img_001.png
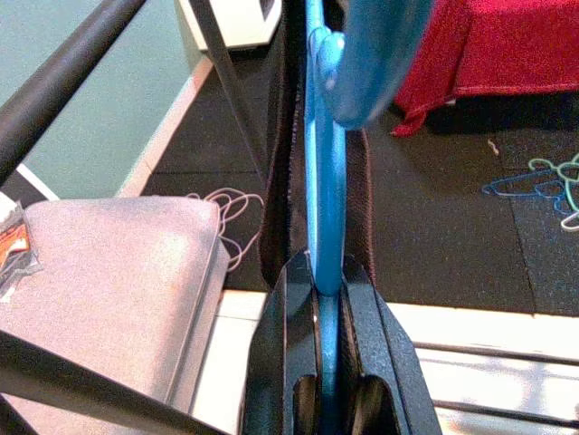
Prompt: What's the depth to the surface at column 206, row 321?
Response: Approx. 82.3 cm

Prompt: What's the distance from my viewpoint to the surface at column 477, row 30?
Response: Approx. 94.3 cm

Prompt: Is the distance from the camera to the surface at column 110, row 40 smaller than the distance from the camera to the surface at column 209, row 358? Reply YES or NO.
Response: YES

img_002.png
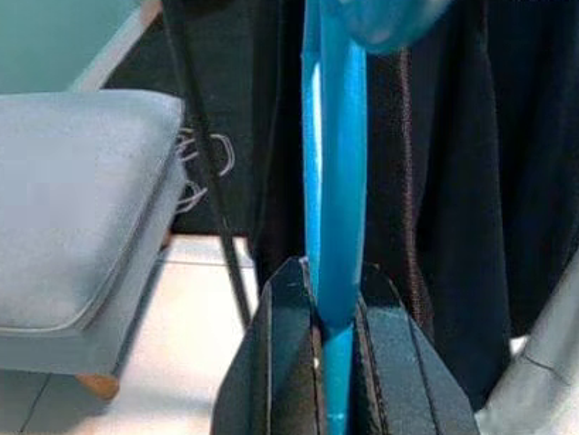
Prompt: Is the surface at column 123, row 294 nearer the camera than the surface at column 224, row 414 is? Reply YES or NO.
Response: NO

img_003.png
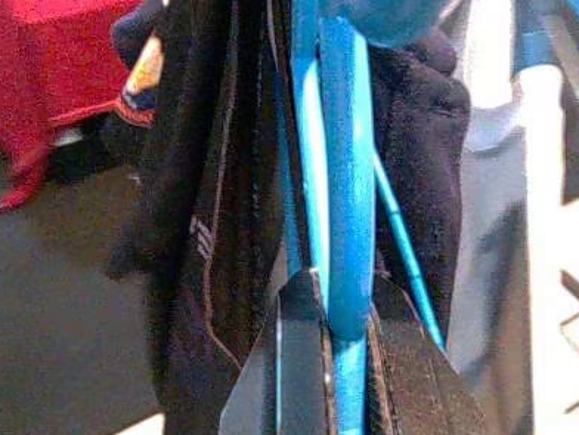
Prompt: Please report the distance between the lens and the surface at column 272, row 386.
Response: Approx. 7.4 cm

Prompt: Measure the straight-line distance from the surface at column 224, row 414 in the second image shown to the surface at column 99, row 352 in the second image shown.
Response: Approx. 84.7 cm

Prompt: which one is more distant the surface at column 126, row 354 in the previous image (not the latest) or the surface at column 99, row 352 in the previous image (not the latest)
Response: The surface at column 126, row 354 in the previous image (not the latest)

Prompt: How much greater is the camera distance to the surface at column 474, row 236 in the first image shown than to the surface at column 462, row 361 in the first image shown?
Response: Approx. 19.4 cm

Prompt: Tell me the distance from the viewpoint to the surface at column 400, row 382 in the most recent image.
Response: Approx. 7.4 cm

